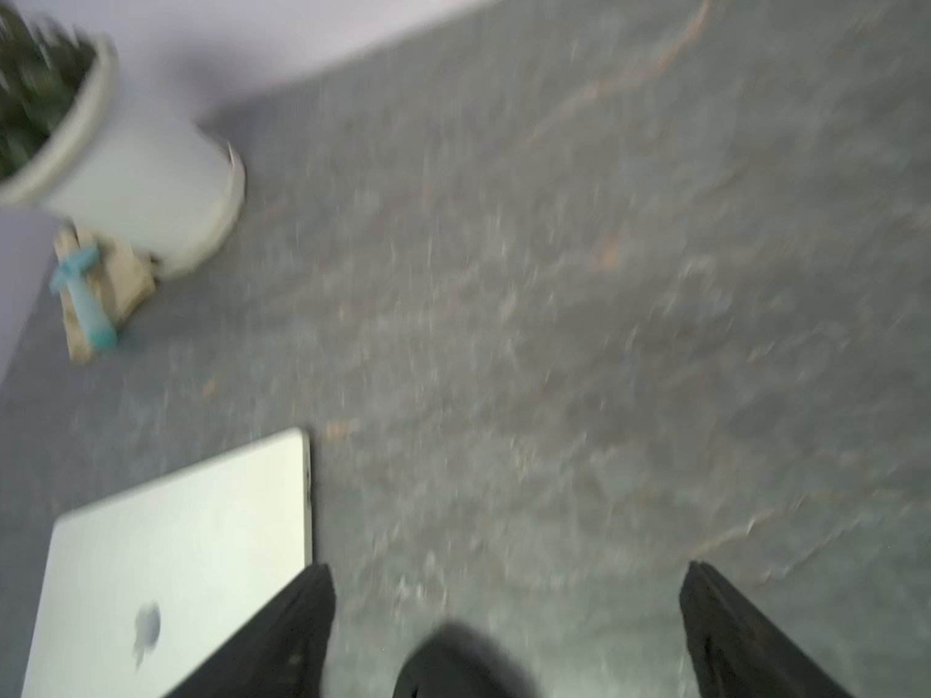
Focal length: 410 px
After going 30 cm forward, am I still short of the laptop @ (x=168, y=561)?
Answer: No.
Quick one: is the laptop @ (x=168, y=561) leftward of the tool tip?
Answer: Yes.
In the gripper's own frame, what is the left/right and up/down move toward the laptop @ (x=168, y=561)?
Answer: 27.9 cm to the left, 20.5 cm down.
